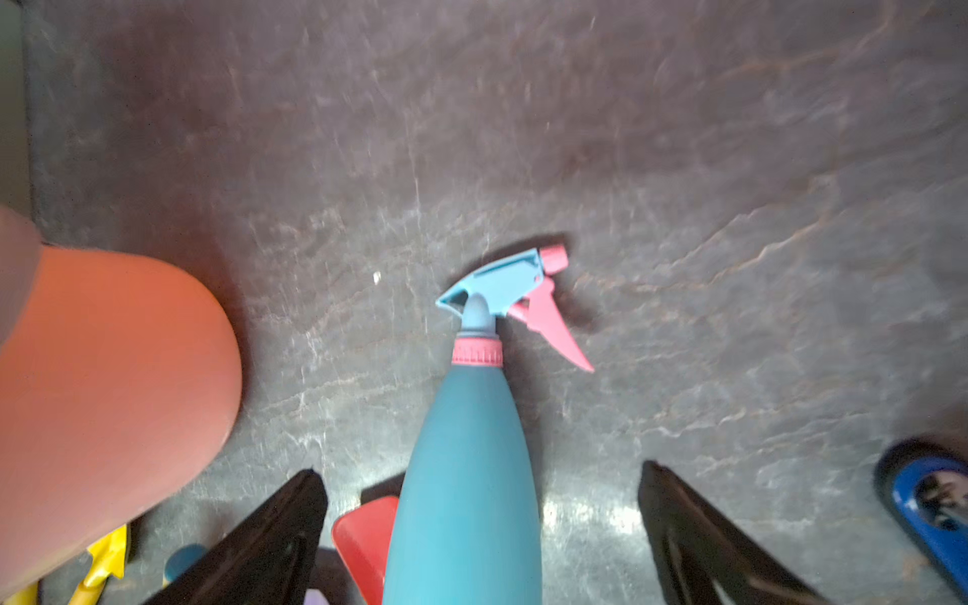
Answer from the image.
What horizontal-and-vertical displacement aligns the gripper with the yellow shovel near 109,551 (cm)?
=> 32.4 cm to the left / 23.1 cm down
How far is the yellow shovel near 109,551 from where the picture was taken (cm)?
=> 29.6 cm
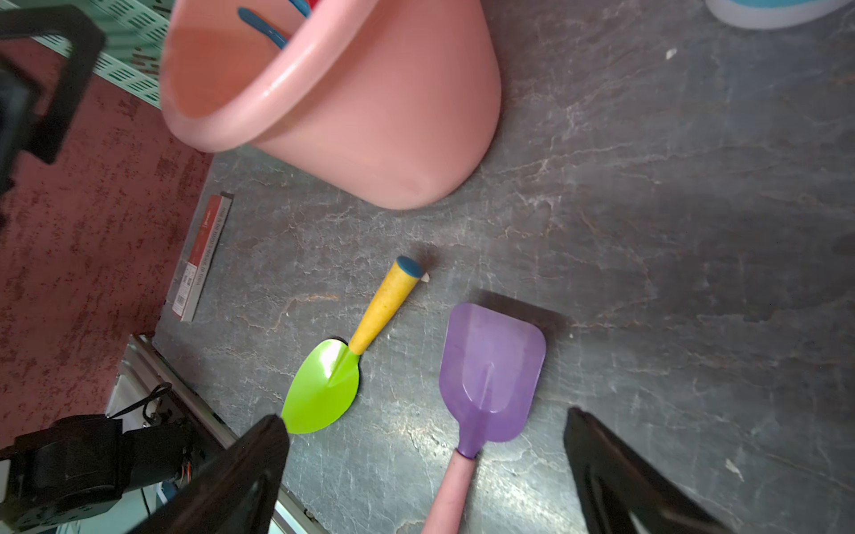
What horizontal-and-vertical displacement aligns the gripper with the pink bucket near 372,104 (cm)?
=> 2.7 cm to the left / 8.6 cm up
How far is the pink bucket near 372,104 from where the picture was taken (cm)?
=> 15.6 cm
